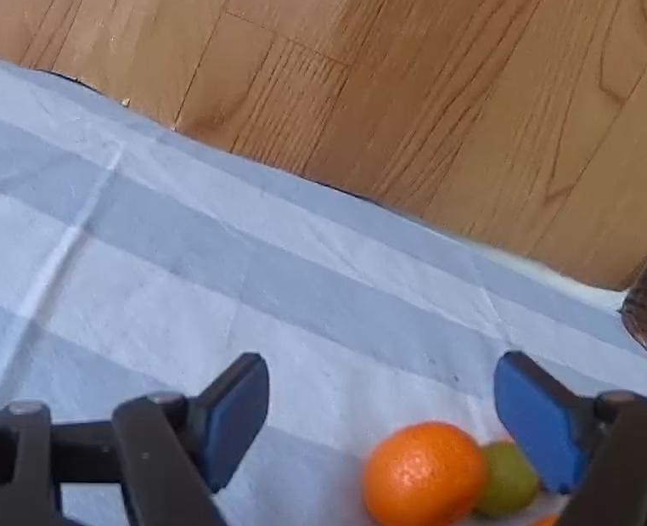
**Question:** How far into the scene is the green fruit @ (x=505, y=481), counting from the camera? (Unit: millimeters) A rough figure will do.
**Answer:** roughly 198 mm

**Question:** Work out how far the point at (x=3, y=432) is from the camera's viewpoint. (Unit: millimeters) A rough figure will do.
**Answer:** roughly 86 mm

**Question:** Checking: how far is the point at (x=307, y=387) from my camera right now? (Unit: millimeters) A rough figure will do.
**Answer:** roughly 229 mm

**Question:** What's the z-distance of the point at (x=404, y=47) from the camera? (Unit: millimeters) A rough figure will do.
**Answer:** roughly 371 mm

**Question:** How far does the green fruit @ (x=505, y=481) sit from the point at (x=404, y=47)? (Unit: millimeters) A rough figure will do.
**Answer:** roughly 270 mm

